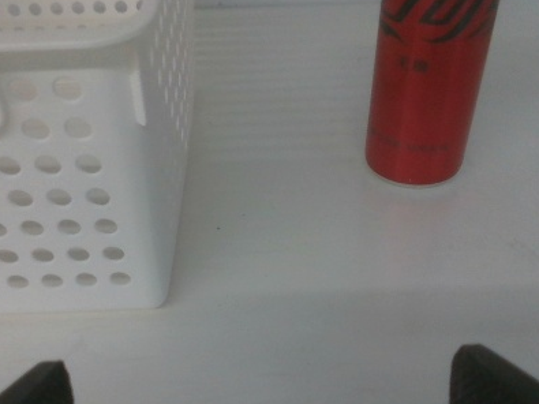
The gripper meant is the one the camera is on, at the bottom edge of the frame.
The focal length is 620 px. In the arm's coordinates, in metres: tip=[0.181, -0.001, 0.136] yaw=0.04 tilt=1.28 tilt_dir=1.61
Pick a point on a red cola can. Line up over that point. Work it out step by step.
Red cola can: at (426, 89)
Spot straight below the gripper: below the image
Error right in the image ≈ 0.085 m
Error up in the image ≈ 0.207 m
Image right, in the arm's axes = (cos(yaw), sin(yaw)) = (cos(0.04), sin(0.04)) = (0.999, 0.040)
Image up, in the arm's axes = (-sin(yaw), cos(yaw)) = (-0.040, 0.999)
Move = error right · image right + error up · image up = 0.085 · (0.999, 0.040) + 0.207 · (-0.040, 0.999) = (0.077, 0.210) m
Goal = tip + move = (0.181, -0.001) + (0.077, 0.210) = (0.258, 0.209) m
Distance to move = √(0.077² + 0.210²) = 0.224 m
Lined up before the move (within 0.02 m)? 0.224 ≥ 0.02, so no
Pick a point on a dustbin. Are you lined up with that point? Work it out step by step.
Dustbin: at (45, 225)
Spot straight below the gripper: below the image
Error right in the image ≈ -0.089 m
Error up in the image ≈ 0.132 m
Image right, in the arm's axes = (cos(yaw), sin(yaw)) = (cos(0.04), sin(0.04)) = (0.999, 0.040)
Image up, in the arm's axes = (-sin(yaw), cos(yaw)) = (-0.040, 0.999)
Move = error right · image right + error up · image up = -0.089 · (0.999, 0.040) + 0.132 · (-0.040, 0.999) = (-0.094, 0.128) m
Goal = tip + move = (0.181, -0.001) + (-0.094, 0.128) = (0.087, 0.127) m
Distance to move = √((-0.094)² + 0.128²) = 0.159 m
Lined up (within 0.02 m)? 0.159 ≥ 0.02, so no
